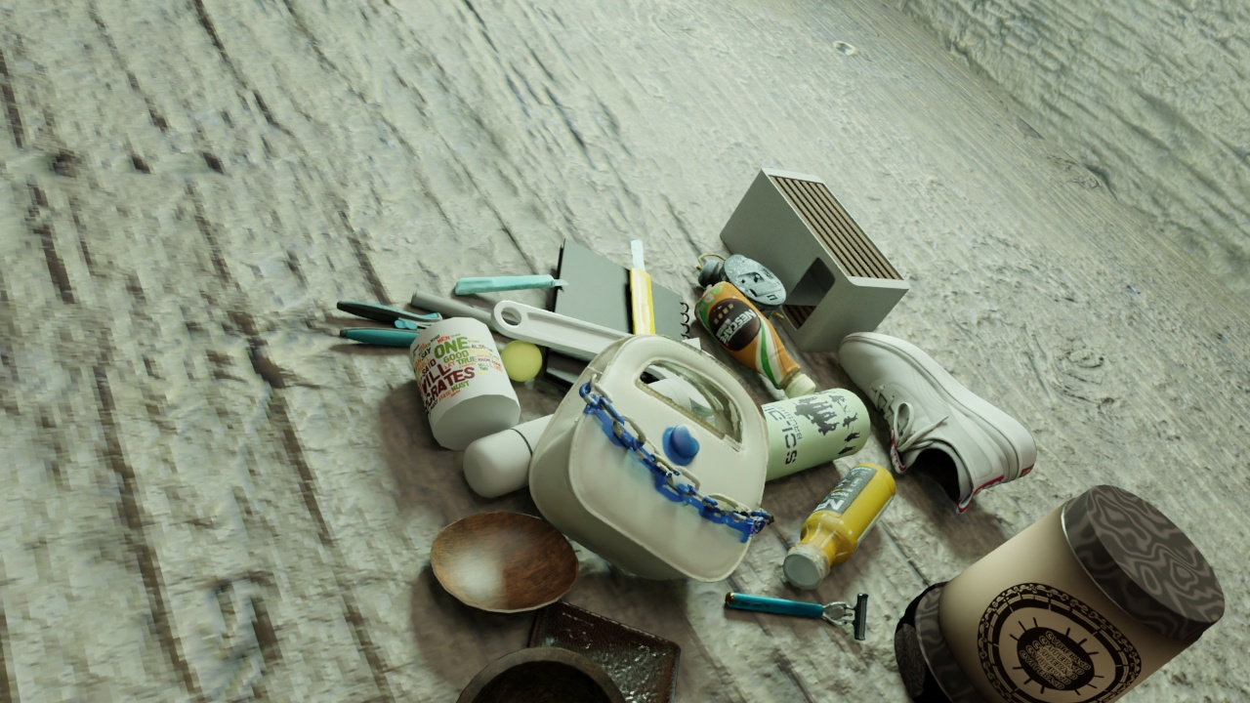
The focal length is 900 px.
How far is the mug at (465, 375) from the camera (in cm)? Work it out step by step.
Edges: (437, 322), (483, 437)
Actual size across the line of sight ≈ 10.9 cm
Apparent size = √((483 - 437)² + (437 - 322)²) = 124 px
Distance from the camera = focal length · actual size / apparent size = 900 · 10.9 / 124 = 79.1 cm
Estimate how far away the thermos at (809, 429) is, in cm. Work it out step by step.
Edges: (768, 443), (870, 421)
Actual size across the line of sight ≈ 10.7 cm
Apparent size = √((870 - 768)² + (443 - 421)²) = 104 px
Distance from the camera = focal length · actual size / apparent size = 900 · 10.7 / 104 = 92.6 cm
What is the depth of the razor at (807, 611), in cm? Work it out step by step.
Edges: (724, 606), (867, 607)
Actual size across the line of sight ≈ 12.8 cm
Apparent size = √((867 - 724)² + (607 - 606)²) = 143 px
Distance from the camera = focal length · actual size / apparent size = 900 · 12.8 / 143 = 80.6 cm
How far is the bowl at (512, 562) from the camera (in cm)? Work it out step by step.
Edges: (430, 562), (577, 562)
Actual size across the line of sight ≈ 11.3 cm
Apparent size = 577 - 430 = 147 px
Distance from the camera = focal length · actual size / apparent size = 900 · 11.3 / 147 = 69.2 cm
